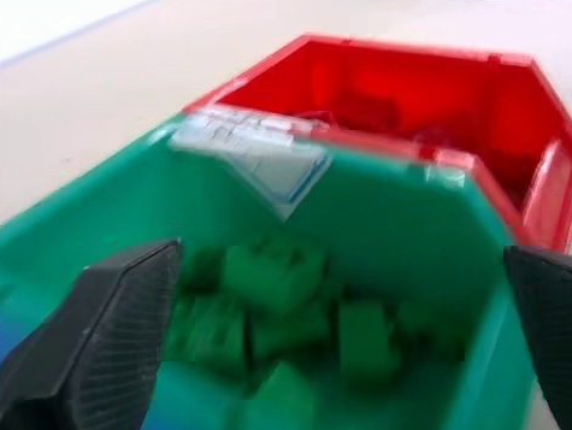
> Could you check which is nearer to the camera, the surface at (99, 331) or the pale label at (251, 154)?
The surface at (99, 331)
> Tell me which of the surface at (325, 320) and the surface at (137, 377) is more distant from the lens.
The surface at (325, 320)
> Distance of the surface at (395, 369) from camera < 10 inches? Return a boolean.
True
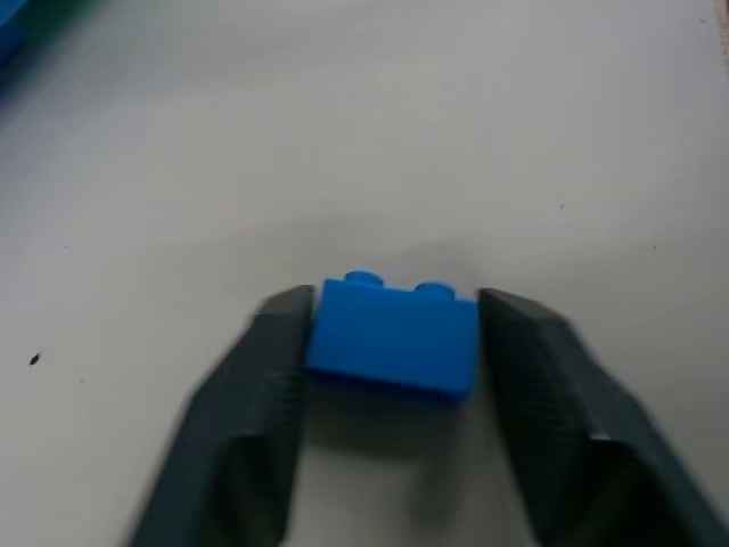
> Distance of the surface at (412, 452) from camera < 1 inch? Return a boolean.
False
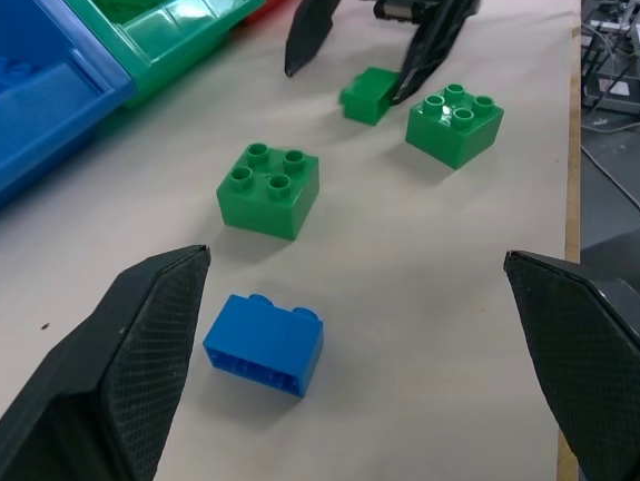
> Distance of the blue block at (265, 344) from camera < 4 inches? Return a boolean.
False
